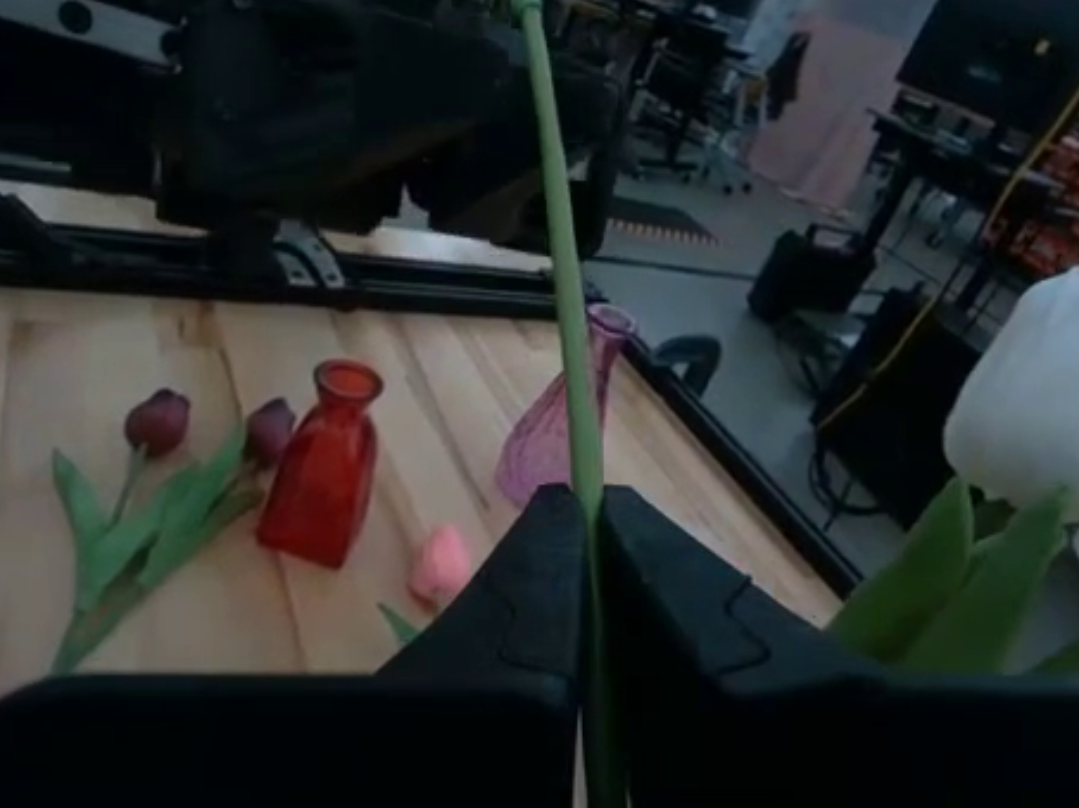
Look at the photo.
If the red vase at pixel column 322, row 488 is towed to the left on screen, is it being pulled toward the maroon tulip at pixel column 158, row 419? yes
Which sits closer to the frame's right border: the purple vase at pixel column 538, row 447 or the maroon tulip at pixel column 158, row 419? the purple vase
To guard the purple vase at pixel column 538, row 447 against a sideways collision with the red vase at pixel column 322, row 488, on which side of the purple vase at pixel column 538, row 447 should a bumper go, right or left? left
